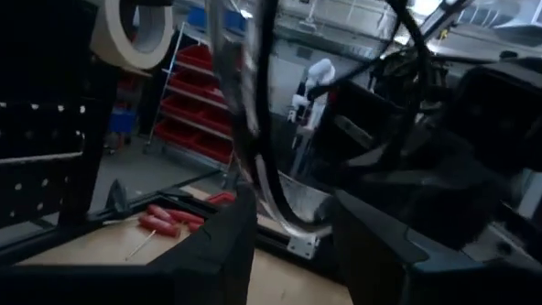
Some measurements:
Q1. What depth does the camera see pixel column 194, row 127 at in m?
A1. 3.55 metres

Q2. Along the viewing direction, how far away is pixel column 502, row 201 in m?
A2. 0.15 metres

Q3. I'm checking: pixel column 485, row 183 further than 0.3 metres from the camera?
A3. Nope

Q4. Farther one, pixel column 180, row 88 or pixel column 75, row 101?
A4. Pixel column 180, row 88

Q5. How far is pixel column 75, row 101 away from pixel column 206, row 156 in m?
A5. 3.17 metres

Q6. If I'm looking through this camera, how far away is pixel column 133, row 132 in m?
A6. 3.68 metres

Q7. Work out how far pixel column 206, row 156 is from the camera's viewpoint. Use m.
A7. 3.49 metres

